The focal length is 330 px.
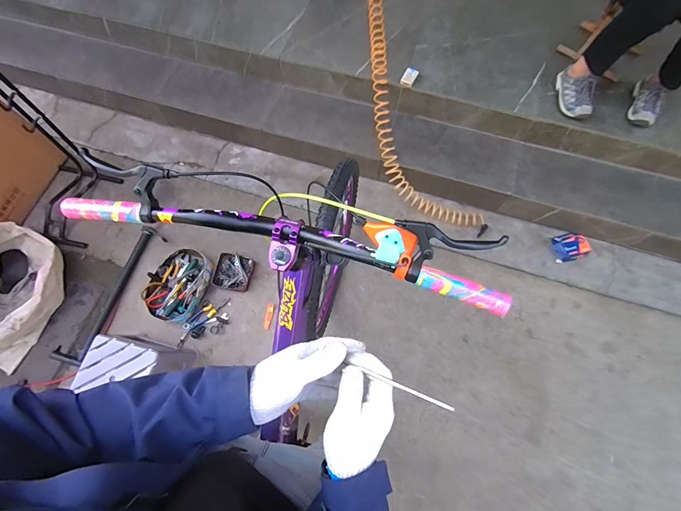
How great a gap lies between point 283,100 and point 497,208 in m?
1.122

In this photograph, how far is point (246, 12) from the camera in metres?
1.611

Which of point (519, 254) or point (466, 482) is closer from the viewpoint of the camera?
point (466, 482)

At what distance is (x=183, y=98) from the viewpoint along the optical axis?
161.4 centimetres

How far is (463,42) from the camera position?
151.9 centimetres

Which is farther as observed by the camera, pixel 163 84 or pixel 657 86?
pixel 163 84

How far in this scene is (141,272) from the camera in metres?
1.425

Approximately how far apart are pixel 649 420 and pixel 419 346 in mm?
860

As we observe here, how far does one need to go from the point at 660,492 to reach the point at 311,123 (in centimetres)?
196.8

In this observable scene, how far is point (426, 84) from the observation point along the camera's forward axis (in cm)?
146.5

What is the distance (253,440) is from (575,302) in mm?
1406

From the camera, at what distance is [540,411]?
1275 mm

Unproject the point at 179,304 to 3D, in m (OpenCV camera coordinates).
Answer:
(-0.674, 0.204, 1.392)

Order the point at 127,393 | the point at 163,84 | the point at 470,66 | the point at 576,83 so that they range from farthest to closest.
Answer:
the point at 163,84
the point at 470,66
the point at 576,83
the point at 127,393

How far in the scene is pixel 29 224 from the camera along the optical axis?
1.531m

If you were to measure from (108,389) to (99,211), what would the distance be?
274mm

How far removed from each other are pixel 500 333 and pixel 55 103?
8.354 feet

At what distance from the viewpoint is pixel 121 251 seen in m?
1.500

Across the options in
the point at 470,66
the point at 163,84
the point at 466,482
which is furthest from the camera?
the point at 163,84

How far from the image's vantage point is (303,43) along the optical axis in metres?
1.555

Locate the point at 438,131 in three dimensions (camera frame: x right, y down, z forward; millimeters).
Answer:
(455, -575, 1548)

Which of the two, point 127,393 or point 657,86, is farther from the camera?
point 657,86

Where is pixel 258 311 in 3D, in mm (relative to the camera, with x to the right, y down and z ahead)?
(-357, 243, 1448)
